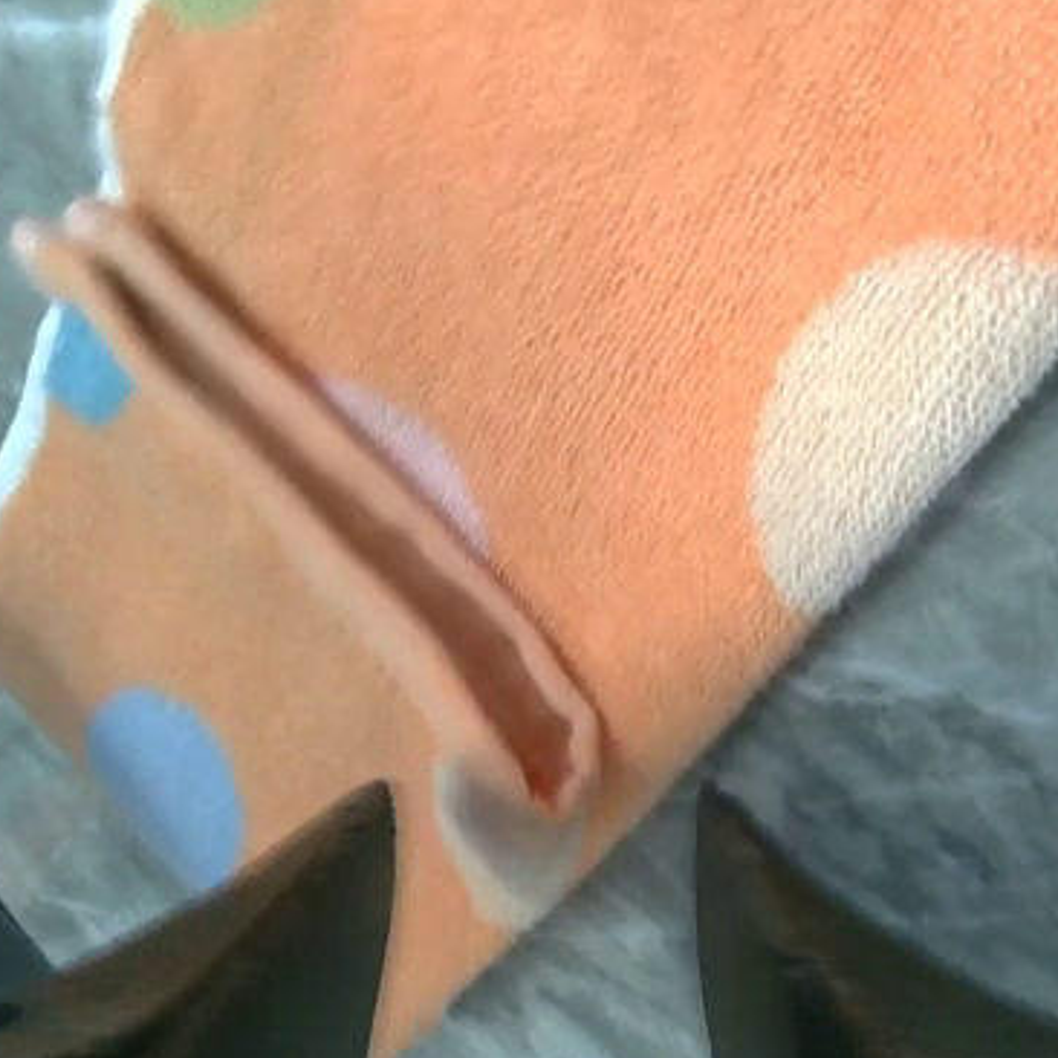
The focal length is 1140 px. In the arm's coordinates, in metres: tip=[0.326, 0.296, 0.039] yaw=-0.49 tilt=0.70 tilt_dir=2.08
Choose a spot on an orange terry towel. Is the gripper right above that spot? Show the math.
Orange terry towel: at (515, 345)
Going straight down, the gripper lands at: (551, 805)
Offset right in the image ≈ -0.013 m
Offset up in the image ≈ 0.056 m
Image right, in the arm's axes = (cos(yaw), sin(yaw)) = (cos(-0.49), sin(-0.49)) = (0.882, -0.471)
Image up, in the arm's axes = (-sin(yaw), cos(yaw)) = (0.471, 0.882)
Move = offset right * image right + offset up * image up = -0.013 * (0.882, -0.471) + 0.056 * (0.471, 0.882) = (0.015, 0.056) m
New position = tip + move = (0.326, 0.296) + (0.015, 0.056) = (0.341, 0.352) m
Length of the move = sqrt(0.015^2 + 0.056^2) = 0.058 m
Lined up (within 0.02 m)? 0.058 >= 0.02, so no
